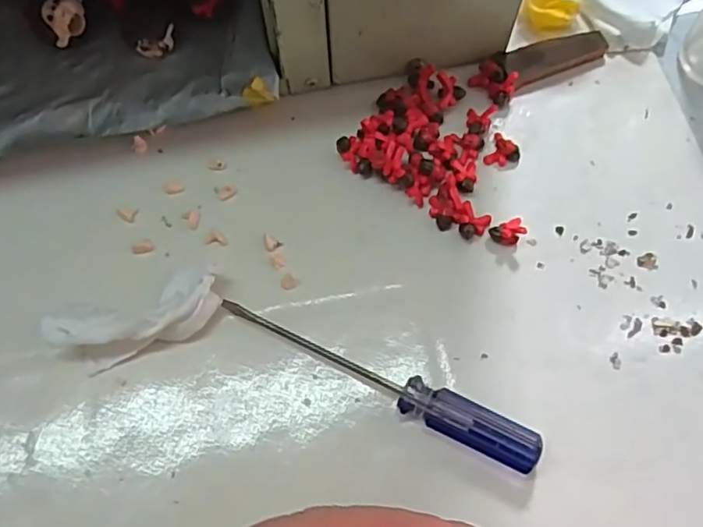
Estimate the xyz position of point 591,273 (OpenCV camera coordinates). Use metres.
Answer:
(0.096, 0.004, 0.250)

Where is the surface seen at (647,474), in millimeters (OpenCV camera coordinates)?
(105, 75, 222)

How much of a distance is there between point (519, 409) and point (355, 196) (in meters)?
0.108

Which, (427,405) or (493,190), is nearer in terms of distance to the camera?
(427,405)

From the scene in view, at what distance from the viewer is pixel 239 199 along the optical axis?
26.6 cm

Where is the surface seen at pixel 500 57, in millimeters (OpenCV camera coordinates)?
(68, -94, 284)

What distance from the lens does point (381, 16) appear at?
0.251 meters

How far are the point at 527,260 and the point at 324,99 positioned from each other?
0.116 m

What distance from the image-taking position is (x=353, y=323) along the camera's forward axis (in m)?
0.243

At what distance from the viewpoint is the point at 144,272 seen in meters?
0.252

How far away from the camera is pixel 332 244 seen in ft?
0.845

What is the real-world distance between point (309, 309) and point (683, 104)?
19.0 centimetres

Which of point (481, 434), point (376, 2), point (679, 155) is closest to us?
point (481, 434)

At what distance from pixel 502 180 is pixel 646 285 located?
0.234 ft

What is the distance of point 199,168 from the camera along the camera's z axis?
0.894 ft

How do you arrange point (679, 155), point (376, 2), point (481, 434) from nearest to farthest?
point (481, 434) < point (376, 2) < point (679, 155)

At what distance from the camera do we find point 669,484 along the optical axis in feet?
0.723

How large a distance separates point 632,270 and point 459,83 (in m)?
0.112

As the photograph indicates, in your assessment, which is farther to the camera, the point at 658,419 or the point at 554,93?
the point at 554,93

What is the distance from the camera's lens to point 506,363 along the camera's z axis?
23.7 centimetres

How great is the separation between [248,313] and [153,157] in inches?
3.47

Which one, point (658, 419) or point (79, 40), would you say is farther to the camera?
point (79, 40)

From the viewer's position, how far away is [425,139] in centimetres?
26.9
